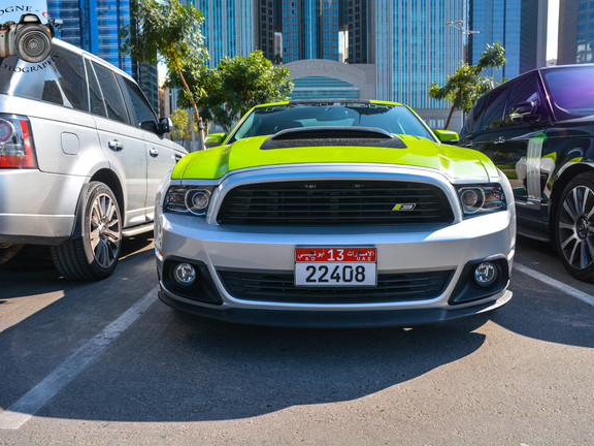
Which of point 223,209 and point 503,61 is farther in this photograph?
point 503,61

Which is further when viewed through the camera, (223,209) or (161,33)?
(161,33)

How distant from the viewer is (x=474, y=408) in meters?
2.06

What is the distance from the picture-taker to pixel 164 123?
571 cm

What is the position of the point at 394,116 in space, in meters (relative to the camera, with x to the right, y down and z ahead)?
(0.82, -0.89, 4.25)

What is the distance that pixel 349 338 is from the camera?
9.39ft

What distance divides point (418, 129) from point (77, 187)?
2.64 metres

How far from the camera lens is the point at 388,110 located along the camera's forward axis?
4.36m

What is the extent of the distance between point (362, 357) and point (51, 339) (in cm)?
177

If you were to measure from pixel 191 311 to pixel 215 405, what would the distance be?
25.3 inches

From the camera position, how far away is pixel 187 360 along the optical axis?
258 centimetres

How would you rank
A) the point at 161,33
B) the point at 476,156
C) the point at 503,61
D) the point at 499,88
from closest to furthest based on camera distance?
the point at 476,156 → the point at 499,88 → the point at 161,33 → the point at 503,61

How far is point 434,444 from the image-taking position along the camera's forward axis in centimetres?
180

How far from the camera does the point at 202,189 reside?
274 centimetres

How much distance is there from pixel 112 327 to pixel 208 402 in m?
1.22

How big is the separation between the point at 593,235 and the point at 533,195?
0.93 meters

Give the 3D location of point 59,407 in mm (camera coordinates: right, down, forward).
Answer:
(-979, 759, 2112)

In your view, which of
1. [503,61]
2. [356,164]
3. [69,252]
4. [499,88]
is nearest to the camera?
[356,164]

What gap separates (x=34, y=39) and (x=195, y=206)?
2277 millimetres

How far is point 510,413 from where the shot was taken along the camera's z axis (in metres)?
2.01

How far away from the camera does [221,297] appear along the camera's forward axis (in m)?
2.54

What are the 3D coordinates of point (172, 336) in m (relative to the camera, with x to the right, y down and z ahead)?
(-0.71, 0.65, 2.93)

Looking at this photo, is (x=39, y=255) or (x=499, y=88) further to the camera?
(x=499, y=88)
